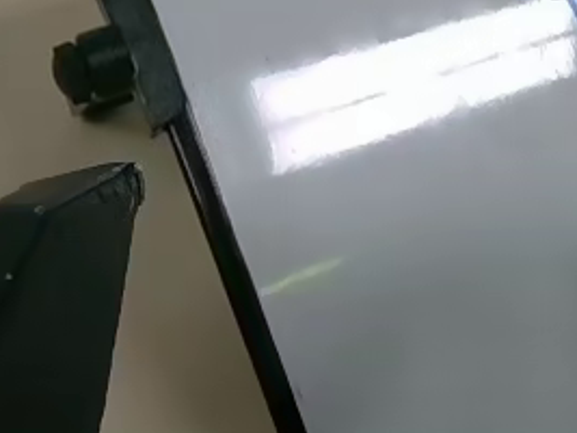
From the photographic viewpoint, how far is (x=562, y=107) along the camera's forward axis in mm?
186

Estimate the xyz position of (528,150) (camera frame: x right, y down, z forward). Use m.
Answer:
(0.052, -0.014, 0.183)

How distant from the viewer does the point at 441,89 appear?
0.180 m

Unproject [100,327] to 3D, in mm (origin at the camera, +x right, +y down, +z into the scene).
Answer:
(-20, 12, 94)

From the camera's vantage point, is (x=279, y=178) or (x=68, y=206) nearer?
(x=68, y=206)

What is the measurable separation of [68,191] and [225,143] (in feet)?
0.270

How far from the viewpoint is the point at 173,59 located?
16.8 cm

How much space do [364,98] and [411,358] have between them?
0.053 metres

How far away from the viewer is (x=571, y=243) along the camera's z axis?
0.183m

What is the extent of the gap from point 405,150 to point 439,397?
50 millimetres

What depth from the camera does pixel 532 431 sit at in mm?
176

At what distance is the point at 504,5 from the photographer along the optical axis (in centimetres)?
18.5

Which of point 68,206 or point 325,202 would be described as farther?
point 325,202

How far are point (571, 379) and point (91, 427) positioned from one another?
11.9 centimetres

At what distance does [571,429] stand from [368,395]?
0.145 ft

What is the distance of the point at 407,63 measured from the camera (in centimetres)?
17.9

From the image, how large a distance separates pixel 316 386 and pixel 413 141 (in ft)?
0.174

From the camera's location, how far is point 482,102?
182mm

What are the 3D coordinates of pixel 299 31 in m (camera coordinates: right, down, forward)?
(0.002, -0.038, 0.175)

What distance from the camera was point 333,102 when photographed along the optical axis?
0.175 meters
